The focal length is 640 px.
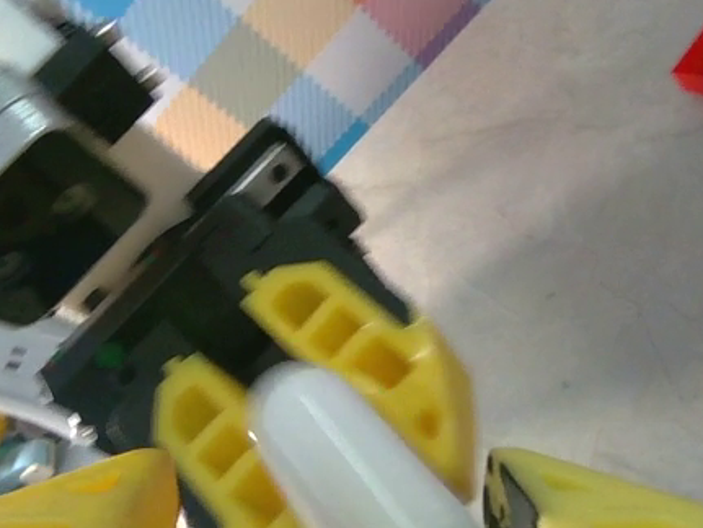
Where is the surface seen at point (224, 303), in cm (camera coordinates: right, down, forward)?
(-3.4, 1.0, 16.8)

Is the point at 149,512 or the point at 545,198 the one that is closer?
the point at 149,512

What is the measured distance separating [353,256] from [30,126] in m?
0.070

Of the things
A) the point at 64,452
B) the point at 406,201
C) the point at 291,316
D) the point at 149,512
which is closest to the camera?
the point at 149,512

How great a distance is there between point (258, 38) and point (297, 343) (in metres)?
0.566

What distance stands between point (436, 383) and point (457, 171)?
0.419m

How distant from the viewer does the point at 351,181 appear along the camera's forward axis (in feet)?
2.103

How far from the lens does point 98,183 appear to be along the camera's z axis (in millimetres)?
119

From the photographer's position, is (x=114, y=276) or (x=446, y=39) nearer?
(x=114, y=276)

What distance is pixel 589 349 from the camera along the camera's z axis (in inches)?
14.63

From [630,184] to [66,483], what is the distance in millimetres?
395

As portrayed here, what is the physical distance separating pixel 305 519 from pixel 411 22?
0.645 metres

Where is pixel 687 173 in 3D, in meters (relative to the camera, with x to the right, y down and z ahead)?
(0.196, -0.053, 0.380)

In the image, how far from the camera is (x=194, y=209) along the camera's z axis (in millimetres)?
173

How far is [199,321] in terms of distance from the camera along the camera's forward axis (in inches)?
6.51

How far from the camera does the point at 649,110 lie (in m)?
0.421

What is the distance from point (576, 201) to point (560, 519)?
1.265ft

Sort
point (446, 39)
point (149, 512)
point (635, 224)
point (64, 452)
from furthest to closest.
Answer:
point (64, 452)
point (446, 39)
point (635, 224)
point (149, 512)

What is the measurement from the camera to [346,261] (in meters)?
0.143

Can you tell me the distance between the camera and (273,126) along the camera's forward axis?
17.4cm

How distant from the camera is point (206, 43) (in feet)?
2.066

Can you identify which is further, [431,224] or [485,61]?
[485,61]

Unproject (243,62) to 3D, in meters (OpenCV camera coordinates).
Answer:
(-0.112, -0.209, 0.651)
